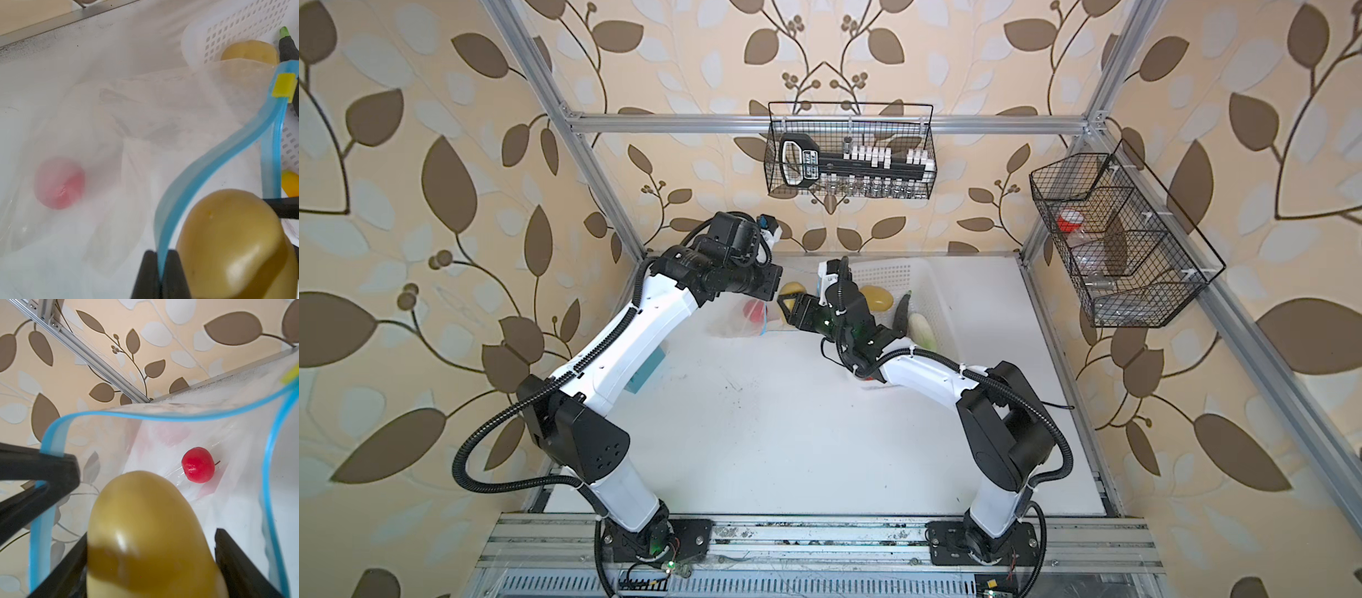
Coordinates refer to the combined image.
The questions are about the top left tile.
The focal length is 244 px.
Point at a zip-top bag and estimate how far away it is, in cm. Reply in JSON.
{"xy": [99, 119], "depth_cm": 37.9}
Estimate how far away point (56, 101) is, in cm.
38.3
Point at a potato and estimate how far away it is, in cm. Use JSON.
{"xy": [233, 244], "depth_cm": 10.9}
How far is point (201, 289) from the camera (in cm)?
10.7
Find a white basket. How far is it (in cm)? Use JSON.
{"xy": [250, 13], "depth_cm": 35.0}
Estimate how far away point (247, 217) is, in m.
0.12
